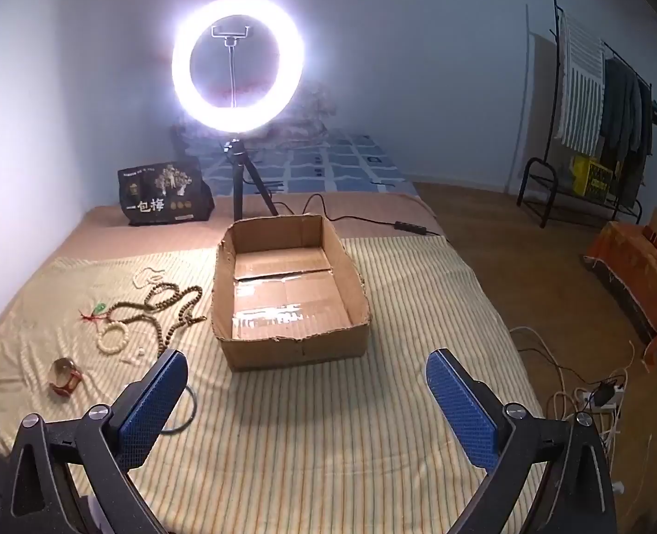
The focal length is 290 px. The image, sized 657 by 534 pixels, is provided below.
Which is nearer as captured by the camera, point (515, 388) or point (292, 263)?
point (515, 388)

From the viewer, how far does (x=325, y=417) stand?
264mm

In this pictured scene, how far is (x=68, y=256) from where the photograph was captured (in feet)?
1.539

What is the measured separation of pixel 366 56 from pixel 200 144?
109.0cm

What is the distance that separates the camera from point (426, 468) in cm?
21.6

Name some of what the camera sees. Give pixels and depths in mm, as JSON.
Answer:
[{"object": "cardboard box", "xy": [294, 345], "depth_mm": 275}]

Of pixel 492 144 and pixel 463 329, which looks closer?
pixel 463 329

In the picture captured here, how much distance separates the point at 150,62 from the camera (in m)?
0.787

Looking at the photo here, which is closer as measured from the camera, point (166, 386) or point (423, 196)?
point (166, 386)

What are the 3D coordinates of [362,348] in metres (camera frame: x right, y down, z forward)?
(0.040, 0.093, 0.315)

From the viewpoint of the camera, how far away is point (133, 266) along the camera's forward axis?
45.3 cm

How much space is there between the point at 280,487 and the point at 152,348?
24.2 cm

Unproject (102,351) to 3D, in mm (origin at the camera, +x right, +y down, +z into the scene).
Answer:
(-316, 121, 296)

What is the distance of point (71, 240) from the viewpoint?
0.527 metres

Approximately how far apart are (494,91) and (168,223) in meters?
2.033

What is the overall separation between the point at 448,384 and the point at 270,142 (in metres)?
1.304

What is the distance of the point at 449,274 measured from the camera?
45.3cm

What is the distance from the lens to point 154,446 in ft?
0.691
